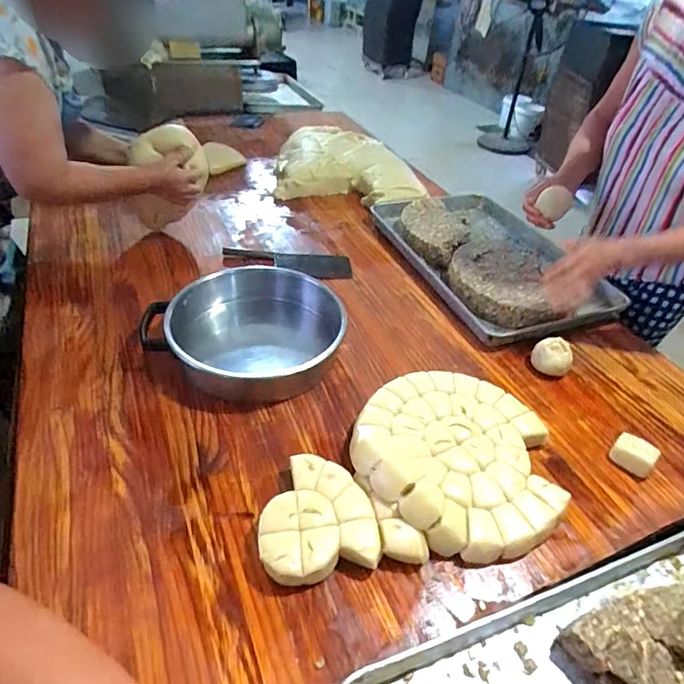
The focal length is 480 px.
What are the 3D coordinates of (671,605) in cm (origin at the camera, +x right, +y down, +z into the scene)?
(41.9, 33.5, 61.1)

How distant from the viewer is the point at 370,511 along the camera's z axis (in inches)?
25.72

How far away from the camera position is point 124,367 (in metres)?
0.89

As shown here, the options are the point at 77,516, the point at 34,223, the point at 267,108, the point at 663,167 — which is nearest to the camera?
the point at 77,516

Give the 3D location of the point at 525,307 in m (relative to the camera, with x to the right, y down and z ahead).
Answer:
(0.390, -0.073, 1.024)

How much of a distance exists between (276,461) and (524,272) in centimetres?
77.5

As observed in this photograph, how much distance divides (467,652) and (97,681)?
0.47 metres

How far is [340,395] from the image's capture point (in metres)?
0.86

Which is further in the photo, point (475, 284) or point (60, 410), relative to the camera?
point (475, 284)

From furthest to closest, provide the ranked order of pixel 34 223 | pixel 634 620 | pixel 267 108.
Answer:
pixel 267 108
pixel 34 223
pixel 634 620

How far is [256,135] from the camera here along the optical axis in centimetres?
171.6

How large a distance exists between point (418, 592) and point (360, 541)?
10.1cm

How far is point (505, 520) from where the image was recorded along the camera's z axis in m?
0.66

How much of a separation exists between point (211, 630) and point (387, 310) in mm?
696

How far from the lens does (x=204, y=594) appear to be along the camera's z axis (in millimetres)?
597

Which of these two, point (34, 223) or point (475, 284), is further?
point (34, 223)

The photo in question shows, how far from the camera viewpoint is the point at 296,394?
0.87 meters

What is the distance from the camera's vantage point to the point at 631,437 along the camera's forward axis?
80.0 cm

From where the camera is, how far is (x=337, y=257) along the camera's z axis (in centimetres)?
120.7

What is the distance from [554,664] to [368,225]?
3.427ft

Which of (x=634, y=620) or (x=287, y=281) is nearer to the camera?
(x=634, y=620)

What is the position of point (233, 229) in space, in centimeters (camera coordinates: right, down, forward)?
(-28.3, -29.6, 126.2)

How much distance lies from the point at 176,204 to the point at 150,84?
1.32 m
